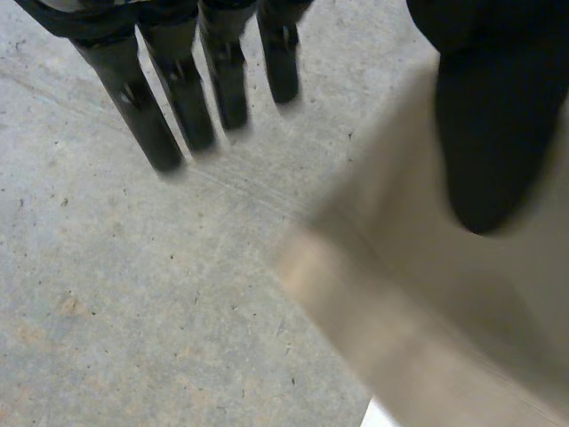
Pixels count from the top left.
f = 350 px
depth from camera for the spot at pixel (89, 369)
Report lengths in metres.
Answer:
Roughly 0.443 m from the viewpoint.
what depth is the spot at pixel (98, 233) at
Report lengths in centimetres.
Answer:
About 47.9 cm.
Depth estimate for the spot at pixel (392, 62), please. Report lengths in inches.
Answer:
21.6 in, roughly.
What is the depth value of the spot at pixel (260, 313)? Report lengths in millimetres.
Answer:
It's roughly 465 mm from the lens.
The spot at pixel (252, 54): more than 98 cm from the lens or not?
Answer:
No
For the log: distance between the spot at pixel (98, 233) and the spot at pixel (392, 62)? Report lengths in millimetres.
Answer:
roughly 508 mm
